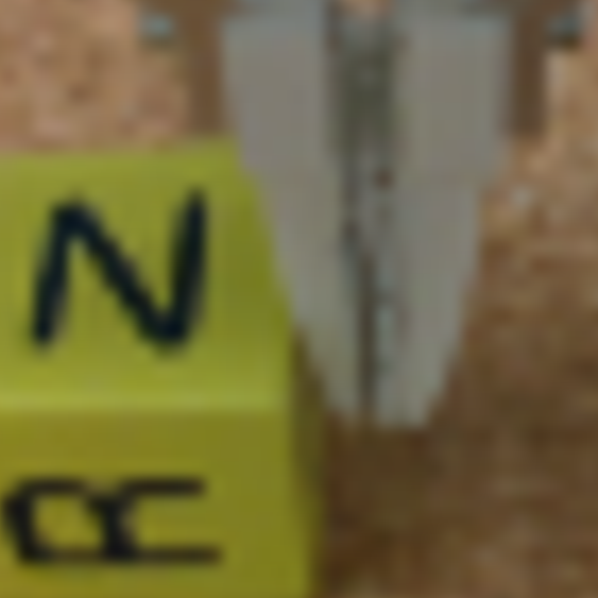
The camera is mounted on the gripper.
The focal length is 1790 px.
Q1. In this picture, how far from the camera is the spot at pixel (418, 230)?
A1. about 0.180 m

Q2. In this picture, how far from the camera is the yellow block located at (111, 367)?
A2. about 0.190 m

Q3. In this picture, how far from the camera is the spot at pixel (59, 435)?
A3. about 0.192 m

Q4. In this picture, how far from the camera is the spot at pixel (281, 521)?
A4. about 0.203 m

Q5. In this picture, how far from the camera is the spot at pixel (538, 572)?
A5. about 0.187 m

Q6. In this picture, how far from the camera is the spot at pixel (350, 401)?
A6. about 0.198 m

